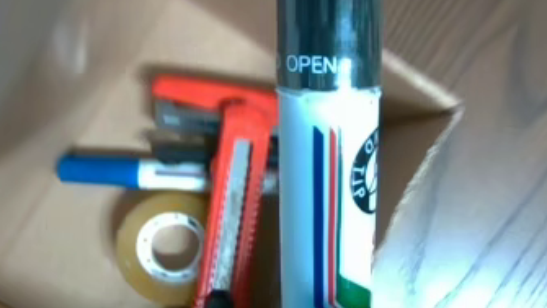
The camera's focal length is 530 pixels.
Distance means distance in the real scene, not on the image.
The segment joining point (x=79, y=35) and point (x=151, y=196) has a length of 10.1 centimeters.
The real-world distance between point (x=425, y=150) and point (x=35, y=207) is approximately 19.8 centimeters.
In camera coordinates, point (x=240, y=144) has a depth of 26.0 centimeters.
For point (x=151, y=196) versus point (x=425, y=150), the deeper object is point (x=151, y=196).
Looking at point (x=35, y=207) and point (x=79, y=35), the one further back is point (x=35, y=207).
